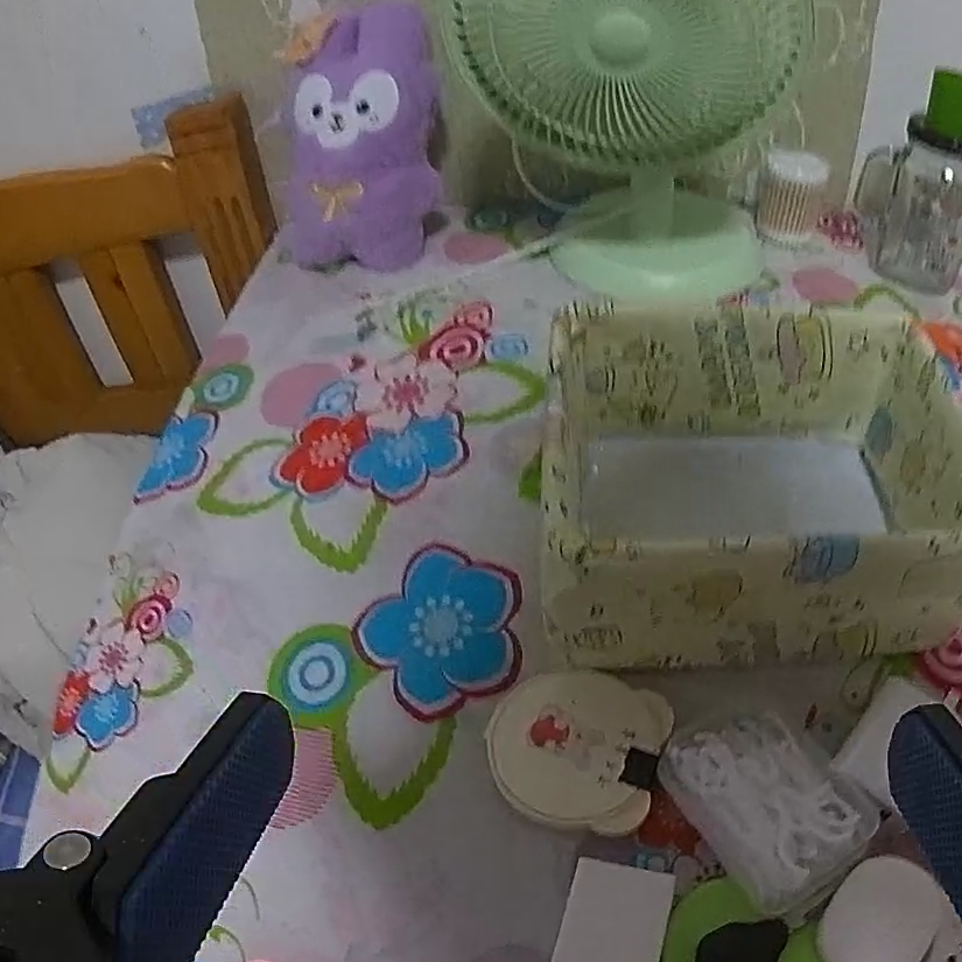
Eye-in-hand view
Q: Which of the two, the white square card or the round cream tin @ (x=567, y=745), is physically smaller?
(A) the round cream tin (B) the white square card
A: B
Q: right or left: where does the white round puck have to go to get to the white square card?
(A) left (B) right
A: A
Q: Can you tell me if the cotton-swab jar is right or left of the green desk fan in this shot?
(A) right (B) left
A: A
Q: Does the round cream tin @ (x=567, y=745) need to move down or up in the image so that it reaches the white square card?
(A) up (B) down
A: B
